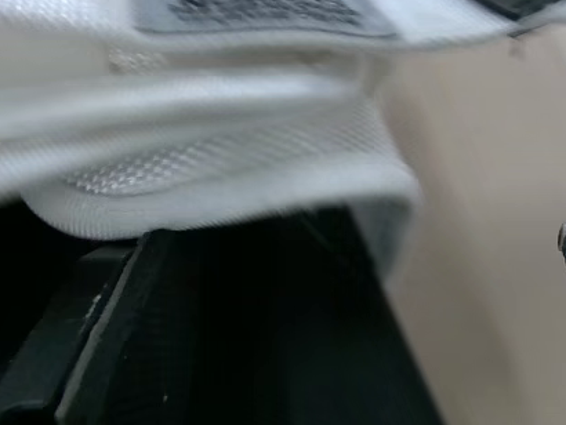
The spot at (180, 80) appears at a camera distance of 6.9 centimeters.
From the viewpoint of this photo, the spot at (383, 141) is 8.4 centimeters away.
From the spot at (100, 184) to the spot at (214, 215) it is 1.5 centimeters.
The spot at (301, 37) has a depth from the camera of 7.0 centimeters.
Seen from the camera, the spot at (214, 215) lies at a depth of 7.5 centimeters.
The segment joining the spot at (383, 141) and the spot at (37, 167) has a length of 4.8 centimeters.
